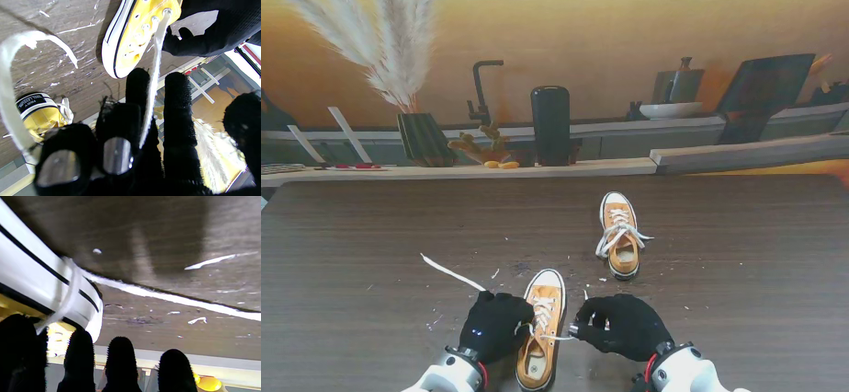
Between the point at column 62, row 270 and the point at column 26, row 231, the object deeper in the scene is the point at column 62, row 270.
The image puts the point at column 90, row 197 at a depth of 8.3 centimetres.
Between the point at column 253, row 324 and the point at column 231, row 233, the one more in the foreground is the point at column 231, row 233.
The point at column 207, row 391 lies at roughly 45.8 centimetres from the camera.
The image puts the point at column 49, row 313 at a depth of 11.0 centimetres.
